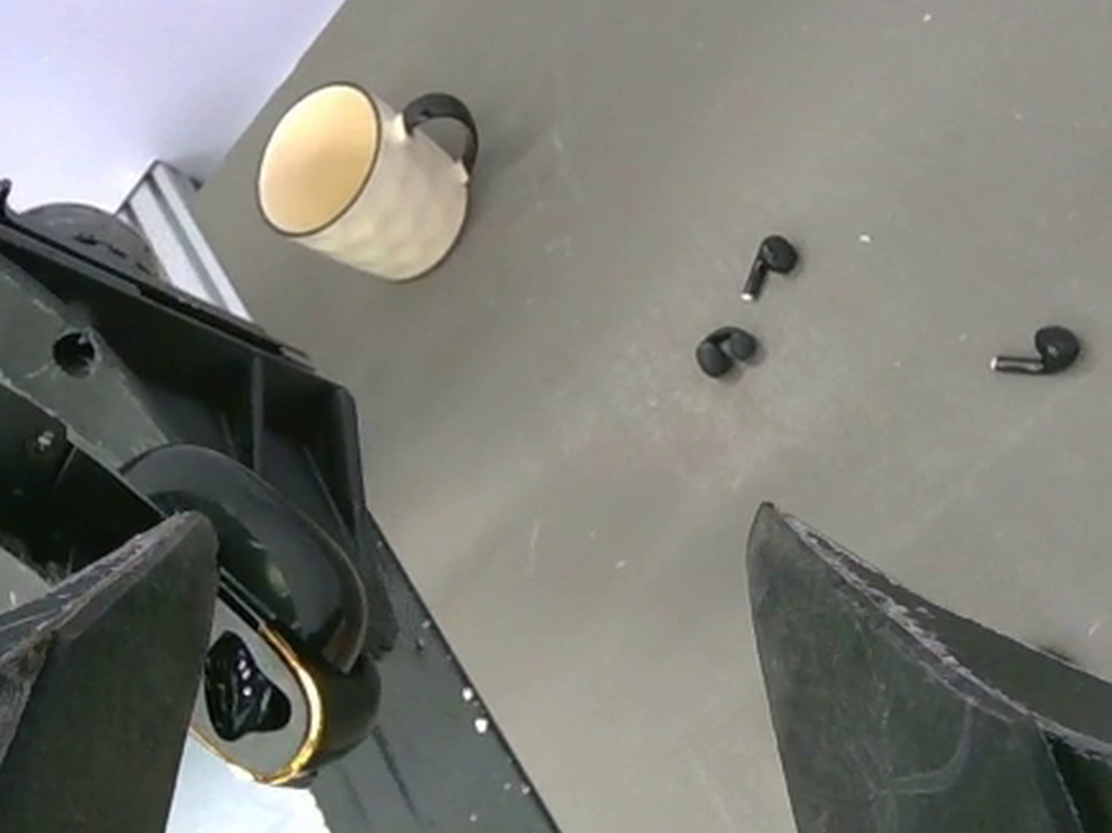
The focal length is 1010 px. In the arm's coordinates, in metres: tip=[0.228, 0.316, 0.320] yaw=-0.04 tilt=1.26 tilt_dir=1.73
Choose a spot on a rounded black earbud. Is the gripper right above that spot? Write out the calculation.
Rounded black earbud: pixel (775, 259)
Going straight down, the gripper lands at: (902, 657)
Error right in the picture ≈ -0.032 m
Error up in the picture ≈ 0.178 m
Picture right, in the arm's axes = (cos(yaw), sin(yaw)) = (cos(-0.04), sin(-0.04)) = (0.999, -0.040)
Picture up, in the arm's axes = (-sin(yaw), cos(yaw)) = (0.040, 0.999)
Move = error right * picture right + error up * picture up = -0.032 * (0.999, -0.040) + 0.178 * (0.040, 0.999) = (-0.025, 0.179) m
Goal = tip + move = (0.228, 0.316) + (-0.025, 0.179) = (0.203, 0.495) m
Distance to move = sqrt((-0.025)^2 + 0.179^2) = 0.181 m
Lined up (within 0.02 m)? 0.181 >= 0.02, so no
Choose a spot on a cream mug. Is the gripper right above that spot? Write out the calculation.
Cream mug: pixel (354, 185)
Going straight down, the gripper lands at: (902, 657)
Error right in the picture ≈ -0.231 m
Error up in the picture ≈ 0.245 m
Picture right, in the arm's axes = (cos(yaw), sin(yaw)) = (cos(-0.04), sin(-0.04)) = (0.999, -0.040)
Picture up, in the arm's axes = (-sin(yaw), cos(yaw)) = (0.040, 0.999)
Move = error right * picture right + error up * picture up = -0.231 * (0.999, -0.040) + 0.245 * (0.040, 0.999) = (-0.221, 0.254) m
Goal = tip + move = (0.228, 0.316) + (-0.221, 0.254) = (0.007, 0.570) m
Distance to move = sqrt((-0.221)^2 + 0.254^2) = 0.337 m
Lined up (within 0.02 m)? 0.337 >= 0.02, so no
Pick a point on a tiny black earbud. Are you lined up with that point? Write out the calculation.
Tiny black earbud: pixel (1059, 348)
Going straight down, the gripper lands at: (902, 657)
Error right in the picture ≈ 0.075 m
Error up in the picture ≈ 0.112 m
Picture right, in the arm's axes = (cos(yaw), sin(yaw)) = (cos(-0.04), sin(-0.04)) = (0.999, -0.040)
Picture up, in the arm's axes = (-sin(yaw), cos(yaw)) = (0.040, 0.999)
Move = error right * picture right + error up * picture up = 0.075 * (0.999, -0.040) + 0.112 * (0.040, 0.999) = (0.079, 0.109) m
Goal = tip + move = (0.228, 0.316) + (0.079, 0.109) = (0.307, 0.425) m
Distance to move = sqrt(0.079^2 + 0.109^2) = 0.135 m
Lined up (within 0.02 m)? 0.135 >= 0.02, so no
